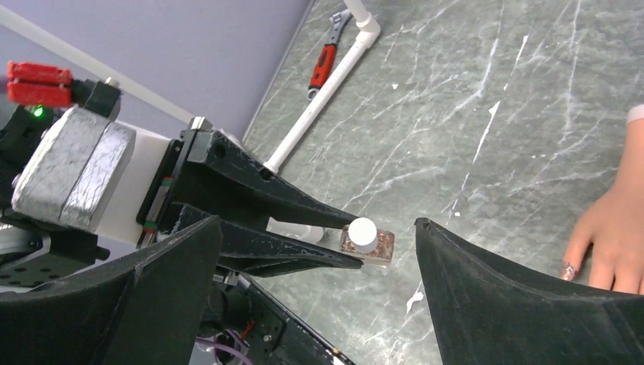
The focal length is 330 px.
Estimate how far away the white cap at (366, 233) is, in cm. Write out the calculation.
True span ~ 1.6 cm
Edges: (351, 241), (376, 228)
Span in the image = sqrt((376 - 351)**2 + (241 - 228)**2) = 28 px
Distance = focal length * true span / span in the image = 330 * 1.6 / 28 = 18.9 cm
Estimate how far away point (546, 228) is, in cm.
39.6
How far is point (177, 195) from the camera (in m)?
0.171
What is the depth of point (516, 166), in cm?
43.7
